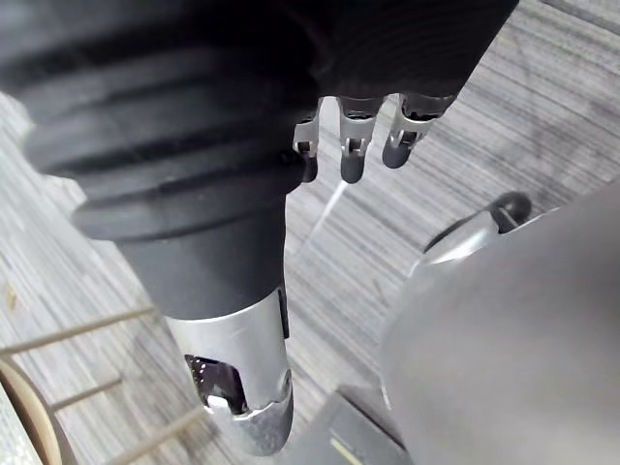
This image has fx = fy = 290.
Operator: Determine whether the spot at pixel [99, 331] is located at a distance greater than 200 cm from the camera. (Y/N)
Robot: N.
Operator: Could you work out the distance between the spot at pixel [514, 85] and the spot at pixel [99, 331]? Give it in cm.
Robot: Approx. 138.9 cm.
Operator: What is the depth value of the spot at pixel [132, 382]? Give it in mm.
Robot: Approx. 1013 mm.
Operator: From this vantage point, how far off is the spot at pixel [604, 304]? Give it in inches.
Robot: Approx. 4.6 in.
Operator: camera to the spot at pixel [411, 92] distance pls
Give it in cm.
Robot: Approx. 9.3 cm.
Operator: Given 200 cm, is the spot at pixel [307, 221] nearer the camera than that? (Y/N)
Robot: Y.
